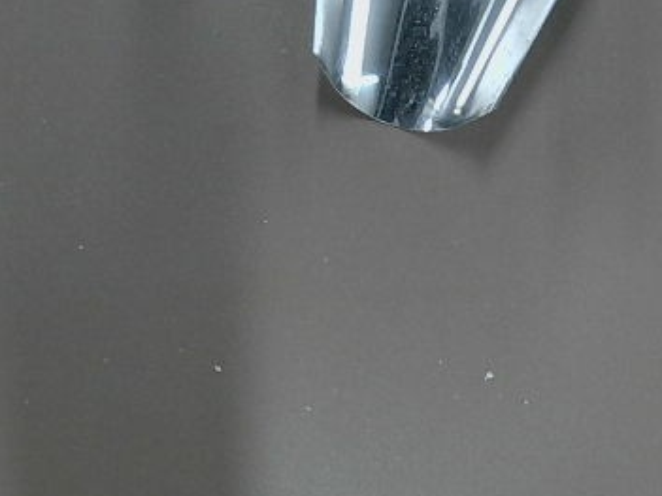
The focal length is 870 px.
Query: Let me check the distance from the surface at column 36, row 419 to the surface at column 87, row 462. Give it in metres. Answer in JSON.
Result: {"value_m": 0.025}
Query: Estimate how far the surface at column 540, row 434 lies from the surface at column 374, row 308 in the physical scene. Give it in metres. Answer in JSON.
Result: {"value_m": 0.080}
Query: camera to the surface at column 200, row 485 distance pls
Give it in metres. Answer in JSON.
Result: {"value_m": 0.334}
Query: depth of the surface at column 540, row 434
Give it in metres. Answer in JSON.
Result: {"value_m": 0.327}
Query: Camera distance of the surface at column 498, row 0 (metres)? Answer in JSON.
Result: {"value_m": 0.308}
